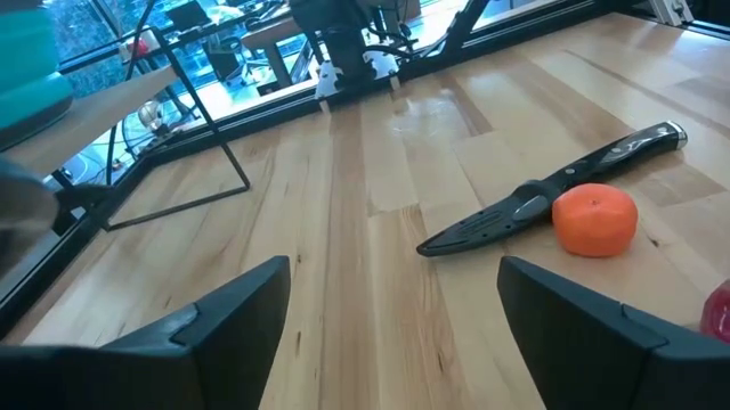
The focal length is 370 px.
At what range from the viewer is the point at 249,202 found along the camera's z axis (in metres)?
0.398

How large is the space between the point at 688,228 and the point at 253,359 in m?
0.238

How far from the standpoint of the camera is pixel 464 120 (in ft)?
1.269

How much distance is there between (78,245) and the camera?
0.436m

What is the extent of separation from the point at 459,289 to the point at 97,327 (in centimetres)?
29.8

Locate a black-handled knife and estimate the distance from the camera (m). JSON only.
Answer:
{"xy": [548, 205], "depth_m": 0.232}

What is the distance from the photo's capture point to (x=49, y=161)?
205mm

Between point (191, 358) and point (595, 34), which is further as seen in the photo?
point (595, 34)

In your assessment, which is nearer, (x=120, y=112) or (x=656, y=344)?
(x=656, y=344)

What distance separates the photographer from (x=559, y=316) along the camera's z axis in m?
0.079

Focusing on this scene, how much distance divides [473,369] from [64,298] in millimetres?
394

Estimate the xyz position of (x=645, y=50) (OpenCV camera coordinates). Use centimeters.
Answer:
(28.8, -16.4, 37.9)

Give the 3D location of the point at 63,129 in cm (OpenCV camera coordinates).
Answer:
(-19.8, -5.2, 23.8)

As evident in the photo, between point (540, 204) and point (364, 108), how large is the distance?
1.052ft

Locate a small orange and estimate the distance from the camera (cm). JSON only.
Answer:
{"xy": [593, 220], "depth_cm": 19.4}

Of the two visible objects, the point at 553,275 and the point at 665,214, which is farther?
the point at 665,214

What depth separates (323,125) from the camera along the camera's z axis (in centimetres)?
50.2

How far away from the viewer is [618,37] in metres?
0.427

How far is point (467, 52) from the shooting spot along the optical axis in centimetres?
51.6
